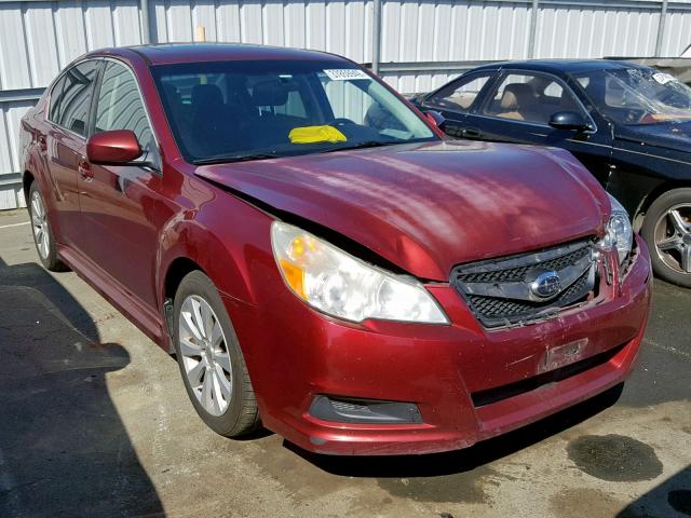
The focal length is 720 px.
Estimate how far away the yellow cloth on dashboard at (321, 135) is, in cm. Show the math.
Endpoints: (288, 136), (344, 135)
Physical span ≈ 29.9 cm
Apparent span = √((344 − 288)² + (136 − 135)²) = 56 px
Depth = focal length × physical span / apparent span = 720 × 29.9 / 56 = 384.4 cm
